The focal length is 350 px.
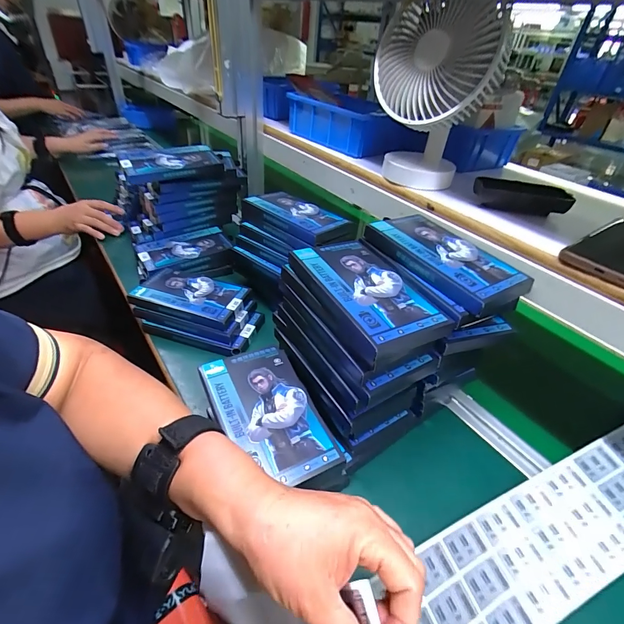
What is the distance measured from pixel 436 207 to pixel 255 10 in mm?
475

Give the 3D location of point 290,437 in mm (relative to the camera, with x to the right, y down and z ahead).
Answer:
(-21, 121, 338)

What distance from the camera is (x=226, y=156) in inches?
26.82

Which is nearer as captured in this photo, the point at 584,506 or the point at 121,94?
the point at 584,506

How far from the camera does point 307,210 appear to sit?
1.920 ft

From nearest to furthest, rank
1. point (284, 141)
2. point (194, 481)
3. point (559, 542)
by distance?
1. point (194, 481)
2. point (559, 542)
3. point (284, 141)

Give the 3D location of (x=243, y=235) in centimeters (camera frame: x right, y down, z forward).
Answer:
(-11.6, -12.8, 58.9)

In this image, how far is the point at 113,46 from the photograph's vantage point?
1260mm

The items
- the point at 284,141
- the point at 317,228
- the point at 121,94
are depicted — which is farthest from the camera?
the point at 121,94

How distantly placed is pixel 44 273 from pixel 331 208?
2.574 ft

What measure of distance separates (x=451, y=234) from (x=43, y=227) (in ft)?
2.620

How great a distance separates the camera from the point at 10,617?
0.178 meters

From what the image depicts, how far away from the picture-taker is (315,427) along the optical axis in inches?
13.81

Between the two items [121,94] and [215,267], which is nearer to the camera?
[215,267]

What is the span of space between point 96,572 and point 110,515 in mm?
34

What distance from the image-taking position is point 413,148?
521 mm

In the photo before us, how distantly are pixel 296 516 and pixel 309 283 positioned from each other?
0.738ft

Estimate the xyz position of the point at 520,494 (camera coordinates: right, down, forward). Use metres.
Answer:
(0.218, 0.191, 0.366)

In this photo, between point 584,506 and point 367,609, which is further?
point 584,506

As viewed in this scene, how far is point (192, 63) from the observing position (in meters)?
0.854

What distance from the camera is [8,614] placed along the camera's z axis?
178 millimetres

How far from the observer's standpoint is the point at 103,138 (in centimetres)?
103.6

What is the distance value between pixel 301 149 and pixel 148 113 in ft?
4.170
